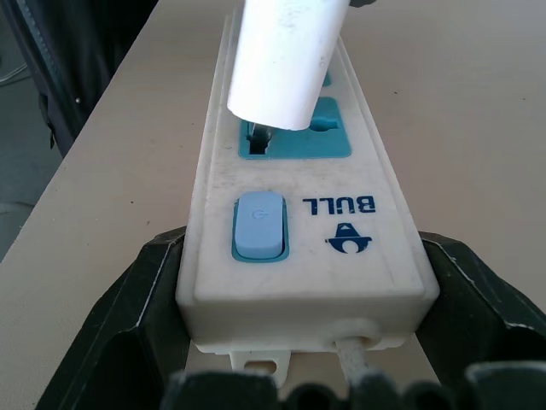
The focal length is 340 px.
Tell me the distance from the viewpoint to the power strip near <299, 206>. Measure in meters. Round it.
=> 0.09 meters
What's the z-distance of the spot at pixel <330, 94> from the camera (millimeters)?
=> 118 millimeters
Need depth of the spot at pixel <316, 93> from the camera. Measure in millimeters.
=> 87 millimeters
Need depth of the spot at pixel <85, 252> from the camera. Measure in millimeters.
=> 127 millimeters
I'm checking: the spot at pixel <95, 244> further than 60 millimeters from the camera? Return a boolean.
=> true
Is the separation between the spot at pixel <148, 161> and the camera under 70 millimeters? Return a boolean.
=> false
